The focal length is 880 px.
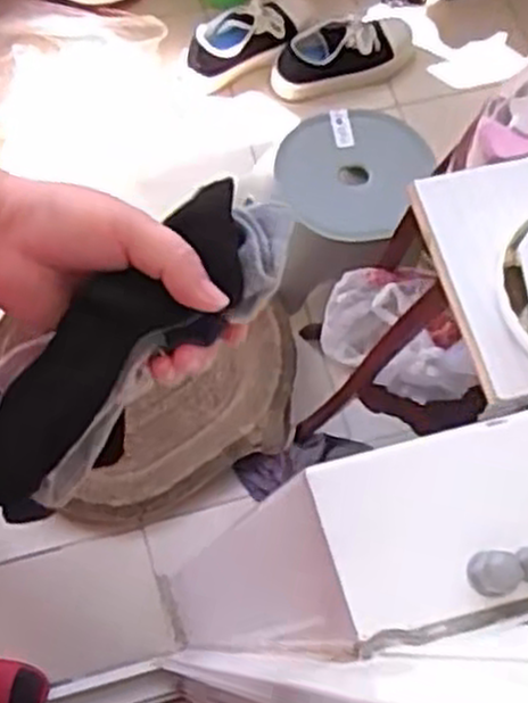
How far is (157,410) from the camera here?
1.380 metres

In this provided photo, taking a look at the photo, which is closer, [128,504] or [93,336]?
[93,336]

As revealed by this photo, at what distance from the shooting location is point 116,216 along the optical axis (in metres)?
0.398

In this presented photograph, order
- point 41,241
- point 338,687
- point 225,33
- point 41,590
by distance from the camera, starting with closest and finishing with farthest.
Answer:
point 41,241, point 338,687, point 41,590, point 225,33

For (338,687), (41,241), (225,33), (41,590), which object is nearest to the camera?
(41,241)

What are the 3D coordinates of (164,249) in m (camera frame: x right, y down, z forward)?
(-0.046, -0.046, 0.394)

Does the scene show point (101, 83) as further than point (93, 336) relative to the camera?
Yes

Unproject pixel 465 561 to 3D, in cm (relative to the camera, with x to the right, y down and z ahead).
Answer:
(10.5, 11.2, 49.2)

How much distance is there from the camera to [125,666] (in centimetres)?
127.1

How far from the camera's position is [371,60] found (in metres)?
1.572

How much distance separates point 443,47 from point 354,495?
139.2 cm

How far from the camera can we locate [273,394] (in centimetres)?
138.4

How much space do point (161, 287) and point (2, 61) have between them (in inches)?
48.21

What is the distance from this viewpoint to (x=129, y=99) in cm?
158.4

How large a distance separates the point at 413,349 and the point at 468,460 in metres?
0.597

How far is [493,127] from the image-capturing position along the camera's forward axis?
783 millimetres

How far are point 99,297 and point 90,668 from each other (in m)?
1.018

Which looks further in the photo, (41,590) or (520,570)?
(41,590)

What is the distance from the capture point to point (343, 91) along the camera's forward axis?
1598 mm

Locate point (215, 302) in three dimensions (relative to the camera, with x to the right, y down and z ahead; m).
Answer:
(-0.023, -0.023, 0.395)

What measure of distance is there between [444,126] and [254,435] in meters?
0.667

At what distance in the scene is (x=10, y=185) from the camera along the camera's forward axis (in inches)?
15.81

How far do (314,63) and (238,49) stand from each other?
13.8 centimetres
